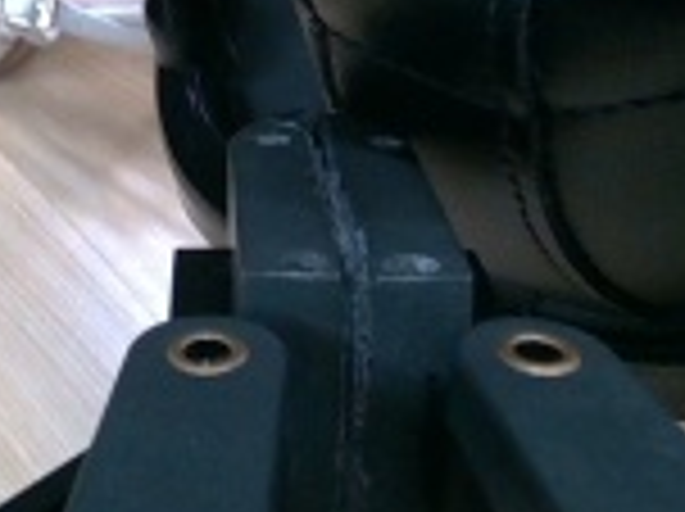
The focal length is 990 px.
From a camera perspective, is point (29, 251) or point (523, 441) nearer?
point (523, 441)

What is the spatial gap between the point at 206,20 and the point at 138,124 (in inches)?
5.91

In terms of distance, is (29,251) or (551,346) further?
(29,251)

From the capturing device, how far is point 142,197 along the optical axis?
327mm

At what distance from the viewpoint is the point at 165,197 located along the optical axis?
0.33 metres

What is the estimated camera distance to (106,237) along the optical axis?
320 mm

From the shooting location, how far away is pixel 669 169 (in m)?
0.11

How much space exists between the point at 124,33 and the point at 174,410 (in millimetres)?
247

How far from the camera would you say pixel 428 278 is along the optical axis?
0.08 m

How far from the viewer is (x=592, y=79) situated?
0.08 metres

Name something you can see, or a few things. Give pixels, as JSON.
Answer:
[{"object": "black shoe", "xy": [678, 124]}]

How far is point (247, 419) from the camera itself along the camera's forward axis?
2.64 inches

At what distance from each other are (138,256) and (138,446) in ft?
0.84

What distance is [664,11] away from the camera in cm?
7.9

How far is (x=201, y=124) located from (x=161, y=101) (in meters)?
0.01

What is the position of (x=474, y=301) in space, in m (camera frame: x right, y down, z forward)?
(0.011, 0.004, 0.085)

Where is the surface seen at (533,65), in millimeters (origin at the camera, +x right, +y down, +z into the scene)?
(16, -16, 84)
